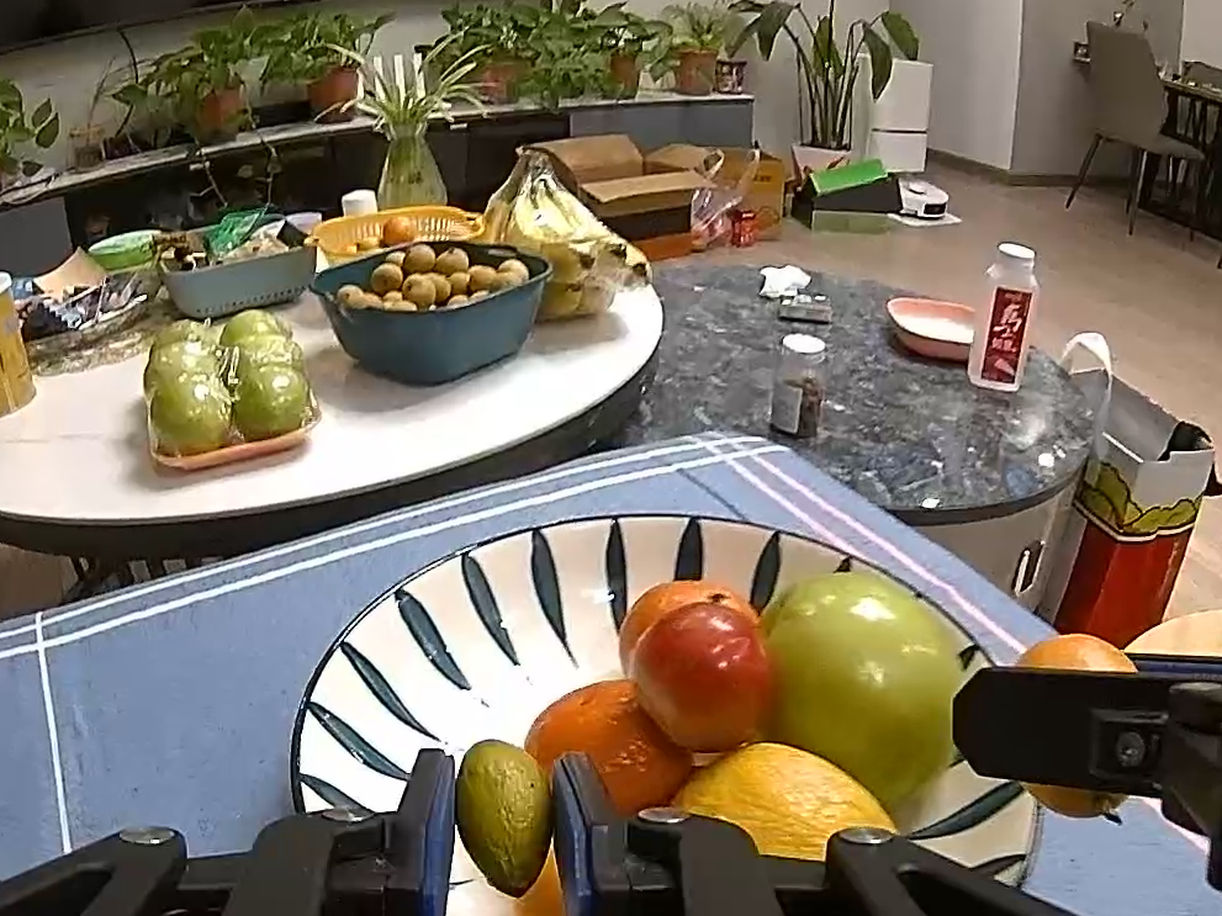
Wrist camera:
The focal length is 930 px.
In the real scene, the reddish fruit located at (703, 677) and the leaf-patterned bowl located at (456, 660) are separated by 9.4 cm, point to point.
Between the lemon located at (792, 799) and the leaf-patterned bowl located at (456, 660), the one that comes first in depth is the lemon.
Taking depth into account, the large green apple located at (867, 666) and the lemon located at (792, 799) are 4.1 cm apart.
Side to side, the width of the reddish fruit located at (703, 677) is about 2.9 cm.
